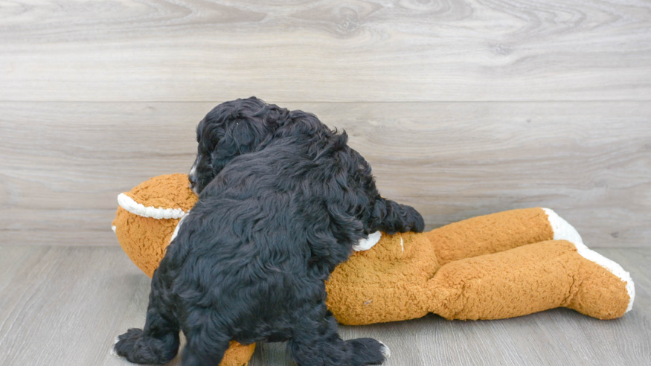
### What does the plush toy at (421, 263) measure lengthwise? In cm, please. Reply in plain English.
The maximum extent of the plush toy at (421, 263) is roughly 58.0 cm.

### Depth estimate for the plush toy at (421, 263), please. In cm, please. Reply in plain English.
The plush toy at (421, 263) has a depth from the camera of 91.6 cm.

